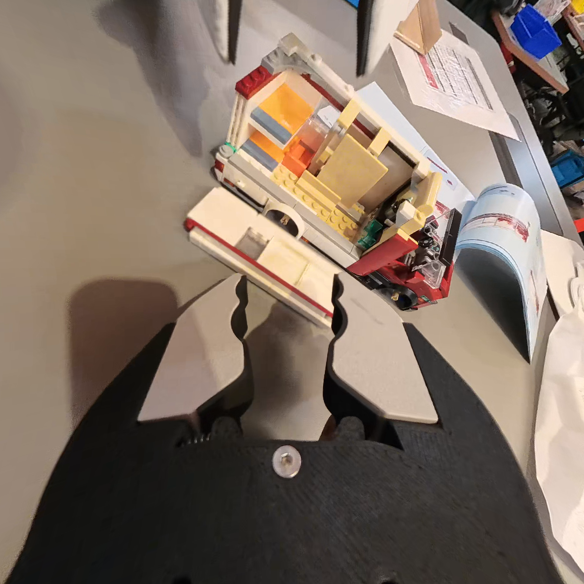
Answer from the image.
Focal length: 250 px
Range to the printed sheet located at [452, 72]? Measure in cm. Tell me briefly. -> Somewhere near 40.2 cm.
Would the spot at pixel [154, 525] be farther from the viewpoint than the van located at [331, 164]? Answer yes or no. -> no
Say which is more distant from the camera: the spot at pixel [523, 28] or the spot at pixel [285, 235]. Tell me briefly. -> The farther one is the spot at pixel [523, 28].
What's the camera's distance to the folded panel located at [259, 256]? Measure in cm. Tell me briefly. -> The depth is 16.1 cm.
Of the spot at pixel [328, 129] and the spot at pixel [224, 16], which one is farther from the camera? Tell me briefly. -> The spot at pixel [328, 129] is deeper.
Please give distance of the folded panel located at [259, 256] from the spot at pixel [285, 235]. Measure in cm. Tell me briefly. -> About 2.3 cm, straight-line.
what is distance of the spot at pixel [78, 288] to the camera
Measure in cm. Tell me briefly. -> It's roughly 12.1 cm from the lens.
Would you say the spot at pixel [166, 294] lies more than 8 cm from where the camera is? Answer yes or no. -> yes
